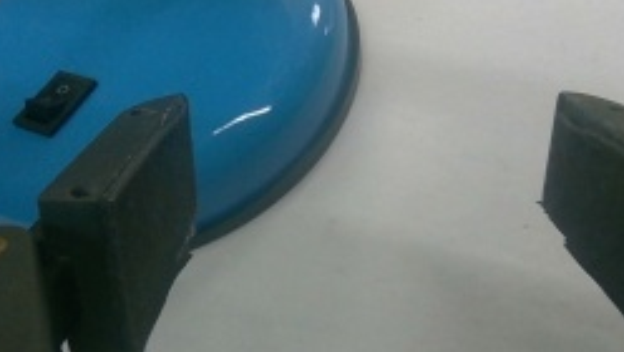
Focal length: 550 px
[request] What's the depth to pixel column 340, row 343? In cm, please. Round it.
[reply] 13 cm
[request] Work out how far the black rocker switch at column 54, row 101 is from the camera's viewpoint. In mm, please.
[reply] 155 mm
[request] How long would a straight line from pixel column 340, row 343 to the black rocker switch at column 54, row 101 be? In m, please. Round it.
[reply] 0.10 m
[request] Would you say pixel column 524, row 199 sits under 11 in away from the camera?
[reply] yes
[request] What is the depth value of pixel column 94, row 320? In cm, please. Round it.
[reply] 7 cm
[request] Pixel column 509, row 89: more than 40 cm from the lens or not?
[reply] no
